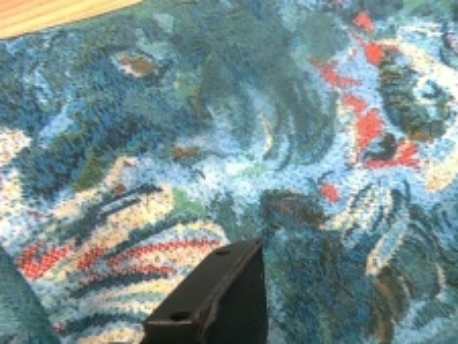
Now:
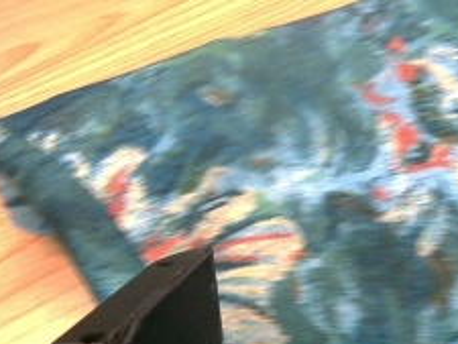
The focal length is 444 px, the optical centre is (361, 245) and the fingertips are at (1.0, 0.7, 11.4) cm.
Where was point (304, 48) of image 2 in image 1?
[254, 14]
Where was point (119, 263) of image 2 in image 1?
out of view
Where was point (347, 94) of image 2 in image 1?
[303, 72]
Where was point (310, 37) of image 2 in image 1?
[262, 2]
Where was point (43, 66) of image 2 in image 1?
out of view
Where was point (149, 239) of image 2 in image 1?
[28, 249]
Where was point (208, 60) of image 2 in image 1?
[130, 20]
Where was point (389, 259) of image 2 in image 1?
[331, 277]
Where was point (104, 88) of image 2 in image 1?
out of view
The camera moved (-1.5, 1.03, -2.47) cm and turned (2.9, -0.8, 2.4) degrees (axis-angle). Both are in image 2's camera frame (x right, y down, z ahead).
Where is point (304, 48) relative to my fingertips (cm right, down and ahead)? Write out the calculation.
Match in image 1: (254, 14)
Lens distortion: small
Without the rotation = (254, 14) rotated by (-2.9, 0.8, -2.4) degrees = (254, 47)
Disparity in x = 254 − 304 = -50 px
Pixels from centre = 254 − 361 = -107 px
Depth = (focal length × move right − pixels from centre × move ahead) ÷ disparity = (444 × (-1.5) − (-107) × (-2.47)) ÷ (-50) = (-666 − 264.29) ÷ (-50) = -930.29 ÷ (-50) = 18.6 cm
Right of the camera = (x − centre x) × depth ÷ focal length = (304 − 361) × 18.6 ÷ 444 = -2.4 cm
Down from the camera = (y − centre y) × depth ÷ focal length = (48 − 245) × 18.6 ÷ 444 = -8.3 cm
From the fingertips = (right, down, depth) − fingertips = (-2.4, -8.3, 18.6) − (1.0, 0.7, 11.4) = (-3.4, -9.0, 7.2) cm
If I closed now, would that point be between the fingertips? no
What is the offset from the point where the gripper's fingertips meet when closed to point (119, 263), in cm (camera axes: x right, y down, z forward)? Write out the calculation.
Match in image 1: out of view, so can't triangulate
Estimated depth ≈ 13.9 cm
Right of the camera = (x − centre x) × depth ÷ focal length = (119 − 361) × 13.9 ÷ 444 = -7.6 cm
Down from the camera = (y − centre y) × depth ÷ focal length = (263 − 245) × 13.9 ÷ 444 = 0.6 cm
From the fingertips = (right, down, depth) − fingertips = (-7.6, 0.6, 13.9) − (1.0, 0.7, 11.4) = (-8.6, -0.1, 2.5) cm
If I closed now, would that point be between the fingertips? no
